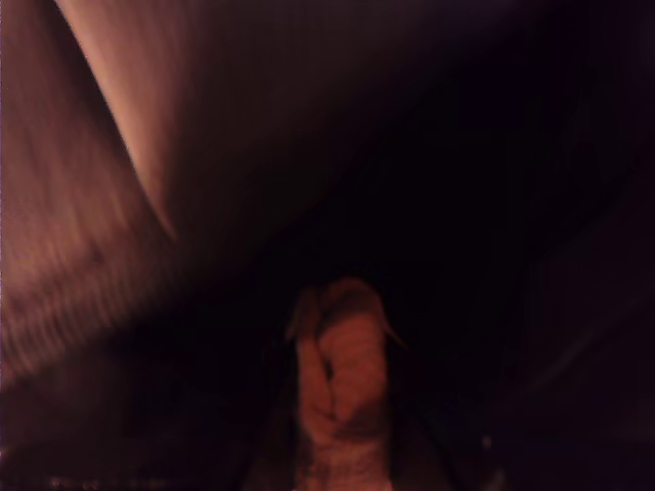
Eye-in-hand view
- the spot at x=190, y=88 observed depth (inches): 5
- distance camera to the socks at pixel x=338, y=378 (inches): 4
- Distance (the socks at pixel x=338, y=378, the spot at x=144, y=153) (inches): 3
